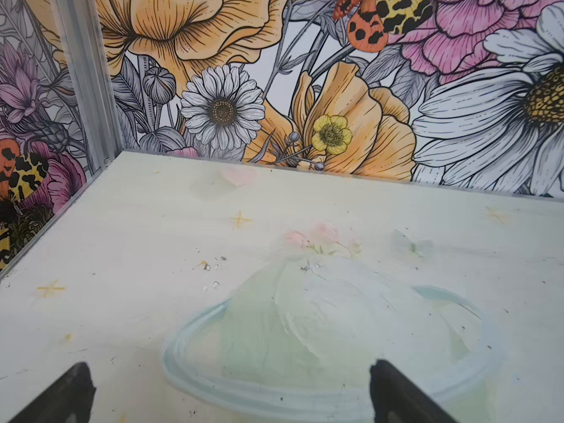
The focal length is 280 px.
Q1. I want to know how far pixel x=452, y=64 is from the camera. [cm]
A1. It's roughly 40.4cm from the lens.

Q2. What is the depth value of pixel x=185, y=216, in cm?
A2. I'd estimate 31.8cm.

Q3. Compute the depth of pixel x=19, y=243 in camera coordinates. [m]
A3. Somewhere near 0.285m.

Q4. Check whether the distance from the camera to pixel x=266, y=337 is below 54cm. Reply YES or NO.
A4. YES.

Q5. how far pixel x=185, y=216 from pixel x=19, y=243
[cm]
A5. Just about 20.1cm.

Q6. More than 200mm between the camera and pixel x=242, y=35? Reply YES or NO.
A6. YES.

